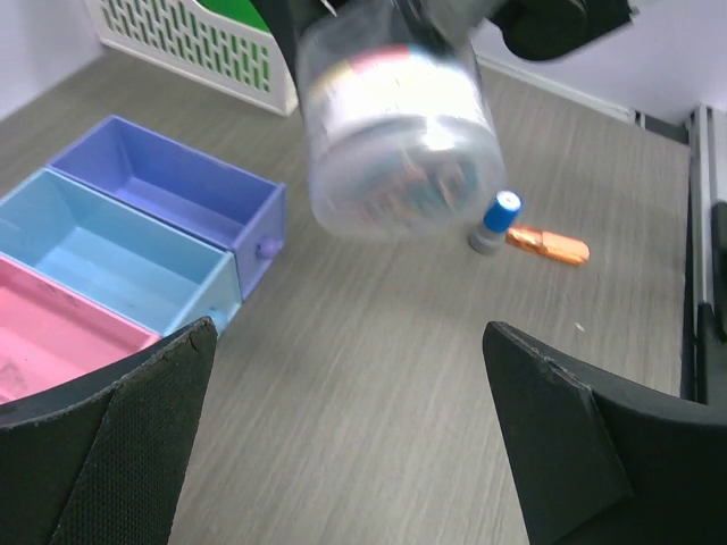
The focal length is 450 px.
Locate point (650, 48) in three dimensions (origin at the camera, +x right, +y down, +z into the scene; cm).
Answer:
(39.9, -31.7, 61.6)

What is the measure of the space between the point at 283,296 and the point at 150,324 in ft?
0.351

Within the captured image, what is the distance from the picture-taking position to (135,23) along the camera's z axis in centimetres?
49.1

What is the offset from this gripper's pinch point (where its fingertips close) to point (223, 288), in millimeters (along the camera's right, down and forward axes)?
(-100, -8, 176)

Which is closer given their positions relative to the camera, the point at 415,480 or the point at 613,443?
the point at 613,443

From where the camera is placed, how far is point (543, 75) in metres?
0.694

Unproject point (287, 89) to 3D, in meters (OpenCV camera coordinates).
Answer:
(-0.083, -0.202, 0.482)

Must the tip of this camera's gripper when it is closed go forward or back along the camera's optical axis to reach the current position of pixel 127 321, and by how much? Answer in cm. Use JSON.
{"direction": "forward", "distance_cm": 13.1}

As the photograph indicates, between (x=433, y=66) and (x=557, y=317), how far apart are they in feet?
1.150

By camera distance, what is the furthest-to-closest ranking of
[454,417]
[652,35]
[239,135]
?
[652,35]
[239,135]
[454,417]

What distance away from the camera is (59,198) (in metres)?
0.354

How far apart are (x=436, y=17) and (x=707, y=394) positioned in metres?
0.431

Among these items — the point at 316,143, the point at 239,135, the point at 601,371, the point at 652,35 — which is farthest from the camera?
the point at 652,35

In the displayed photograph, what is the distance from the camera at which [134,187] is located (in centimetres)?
41.9

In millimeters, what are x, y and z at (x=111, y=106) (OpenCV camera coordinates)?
(-275, -184, 481)

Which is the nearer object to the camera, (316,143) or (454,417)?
(316,143)

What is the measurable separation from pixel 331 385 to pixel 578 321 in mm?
239

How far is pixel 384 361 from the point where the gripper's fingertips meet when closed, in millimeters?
224

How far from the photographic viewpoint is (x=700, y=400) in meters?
0.390

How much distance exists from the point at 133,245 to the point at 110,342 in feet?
0.273

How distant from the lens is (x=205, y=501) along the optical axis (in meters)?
0.295

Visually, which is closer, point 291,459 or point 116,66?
point 291,459

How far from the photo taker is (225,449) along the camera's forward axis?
314mm

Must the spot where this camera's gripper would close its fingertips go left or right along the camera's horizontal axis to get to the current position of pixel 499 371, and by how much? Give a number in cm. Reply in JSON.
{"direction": "right", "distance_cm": 4.4}

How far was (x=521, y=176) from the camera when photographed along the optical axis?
51.1 cm

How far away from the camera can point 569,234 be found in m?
0.472
